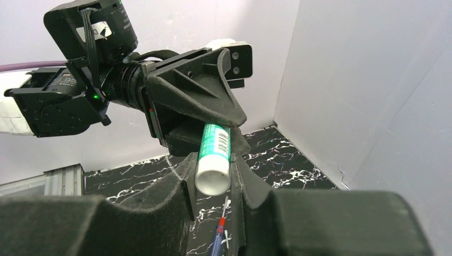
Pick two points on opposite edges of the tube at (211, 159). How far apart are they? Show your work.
Real size ~ 1.7 cm
Edge pixels: (199, 157), (229, 163)
Apparent size = sqrt((229 - 199)**2 + (163 - 157)**2) = 31 px
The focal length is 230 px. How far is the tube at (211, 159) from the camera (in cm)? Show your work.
Depth = focal length * real size / apparent size = 230 * 1.7 / 31 = 12.6 cm
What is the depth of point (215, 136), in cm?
14.5
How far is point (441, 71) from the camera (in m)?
0.47
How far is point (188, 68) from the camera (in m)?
0.20
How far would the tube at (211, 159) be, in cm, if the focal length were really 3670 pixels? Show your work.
Depth = focal length * real size / apparent size = 3670 * 1.7 / 31 = 201.3 cm
